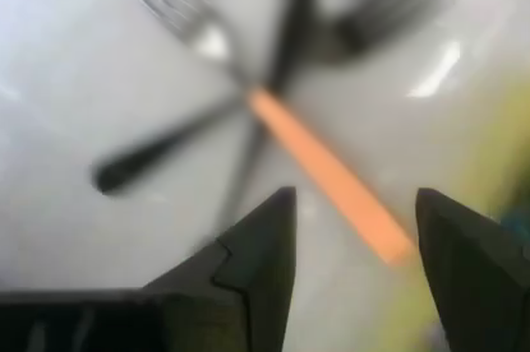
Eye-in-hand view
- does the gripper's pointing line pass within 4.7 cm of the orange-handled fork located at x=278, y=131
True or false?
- true
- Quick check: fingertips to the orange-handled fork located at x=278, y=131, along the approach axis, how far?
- 10.4 cm
